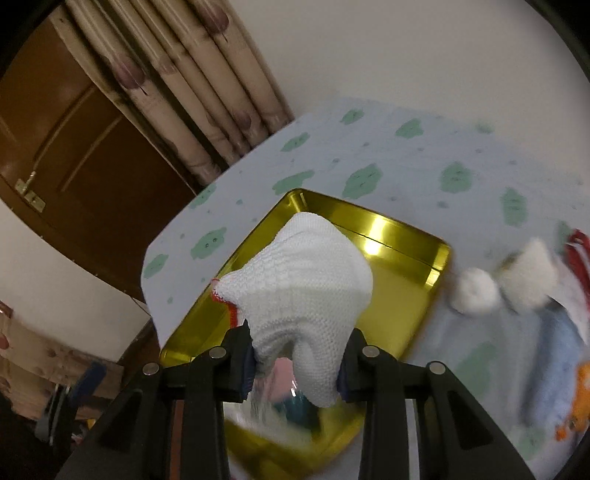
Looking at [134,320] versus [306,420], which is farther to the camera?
[134,320]

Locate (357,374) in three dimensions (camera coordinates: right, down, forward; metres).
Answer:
(0.023, 0.044, 0.070)

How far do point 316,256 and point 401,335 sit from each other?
129mm

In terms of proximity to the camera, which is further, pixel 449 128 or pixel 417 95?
pixel 417 95

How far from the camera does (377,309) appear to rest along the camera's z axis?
0.621 feet

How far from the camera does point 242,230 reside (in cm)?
30.4

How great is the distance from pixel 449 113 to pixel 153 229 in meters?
1.011

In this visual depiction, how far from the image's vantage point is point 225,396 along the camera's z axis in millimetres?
64

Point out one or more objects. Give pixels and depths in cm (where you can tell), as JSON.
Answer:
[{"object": "blue cloth", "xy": [552, 355]}, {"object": "white knitted cloth", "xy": [306, 284], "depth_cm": 8.8}, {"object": "gold tin", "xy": [405, 287], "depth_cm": 18.8}]

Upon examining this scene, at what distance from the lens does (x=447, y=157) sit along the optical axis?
0.818ft

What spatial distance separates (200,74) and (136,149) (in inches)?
13.28

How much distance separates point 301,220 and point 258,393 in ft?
0.428

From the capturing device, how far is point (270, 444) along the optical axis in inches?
5.29

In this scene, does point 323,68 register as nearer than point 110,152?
Yes

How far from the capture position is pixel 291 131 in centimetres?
42.1

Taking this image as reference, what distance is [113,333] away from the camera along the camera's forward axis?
0.879m

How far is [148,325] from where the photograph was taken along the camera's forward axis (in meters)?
0.995

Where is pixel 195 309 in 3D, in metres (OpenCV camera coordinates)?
(-0.093, 0.056, 0.196)
